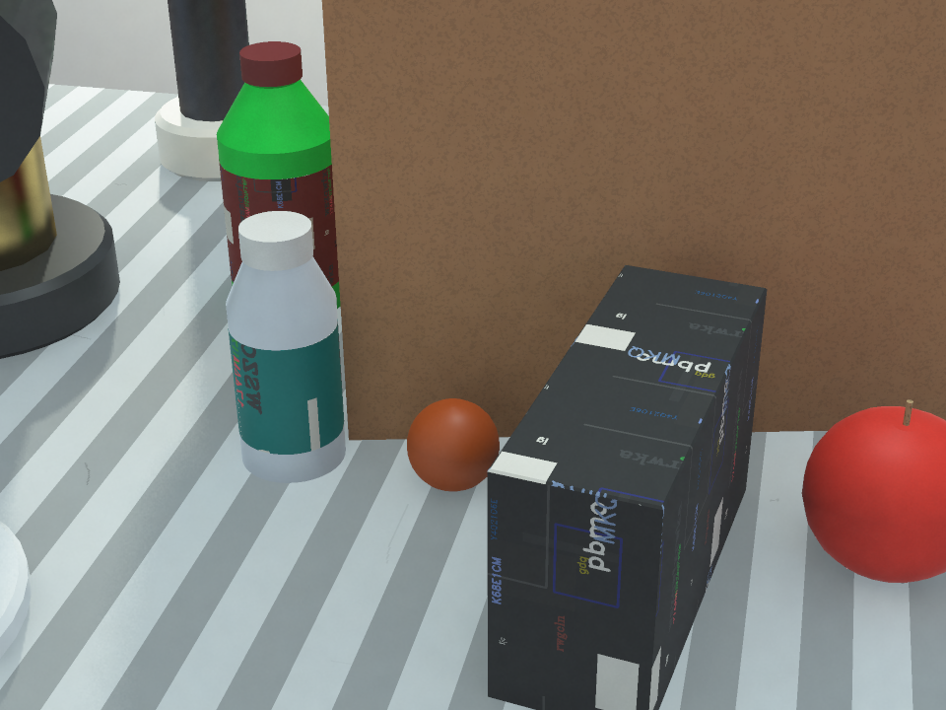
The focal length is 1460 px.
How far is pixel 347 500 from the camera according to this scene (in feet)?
2.054

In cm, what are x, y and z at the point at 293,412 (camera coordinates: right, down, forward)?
(-7.6, 2.4, 62.0)

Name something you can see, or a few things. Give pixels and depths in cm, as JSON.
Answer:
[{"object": "box", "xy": [621, 494], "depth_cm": 45.9}, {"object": "ball", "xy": [452, 445], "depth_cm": 60.6}]

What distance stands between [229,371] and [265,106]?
131 millimetres

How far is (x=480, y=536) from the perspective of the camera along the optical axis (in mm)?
603

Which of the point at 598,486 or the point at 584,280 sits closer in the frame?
the point at 598,486

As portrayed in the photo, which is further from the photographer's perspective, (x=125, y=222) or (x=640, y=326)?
(x=125, y=222)

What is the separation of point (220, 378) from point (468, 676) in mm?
244

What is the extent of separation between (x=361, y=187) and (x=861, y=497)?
23.4 centimetres

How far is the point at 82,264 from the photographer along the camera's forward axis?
74.6cm

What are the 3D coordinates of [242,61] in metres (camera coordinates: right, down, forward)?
(-0.112, -0.143, 0.712)

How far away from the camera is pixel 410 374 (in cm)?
64.9

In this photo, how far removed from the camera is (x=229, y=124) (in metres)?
0.724

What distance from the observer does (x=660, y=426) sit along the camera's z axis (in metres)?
0.493

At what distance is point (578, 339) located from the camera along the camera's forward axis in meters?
0.544

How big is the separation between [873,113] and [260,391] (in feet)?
0.910

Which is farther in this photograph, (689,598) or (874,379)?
(874,379)

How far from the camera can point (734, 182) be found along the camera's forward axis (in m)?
0.606
